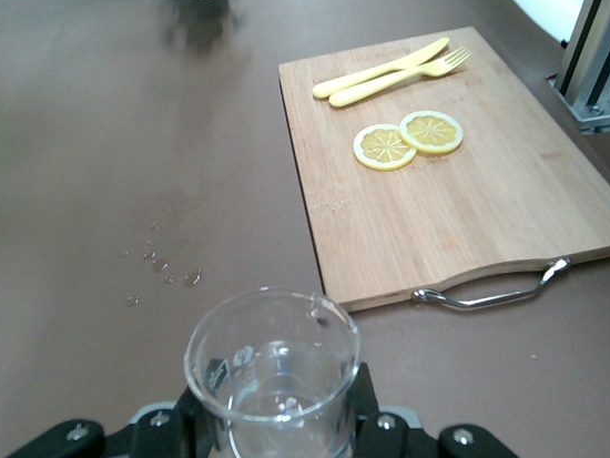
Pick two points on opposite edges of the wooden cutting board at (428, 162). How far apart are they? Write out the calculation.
Physical span ~ 23.5 cm
Edge pixels: (303, 190), (564, 134)
Apparent span = sqrt((564 - 303)**2 + (190 - 134)**2) = 267 px
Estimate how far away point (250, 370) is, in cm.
15.7
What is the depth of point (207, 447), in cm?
13.4
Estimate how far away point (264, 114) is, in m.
0.473
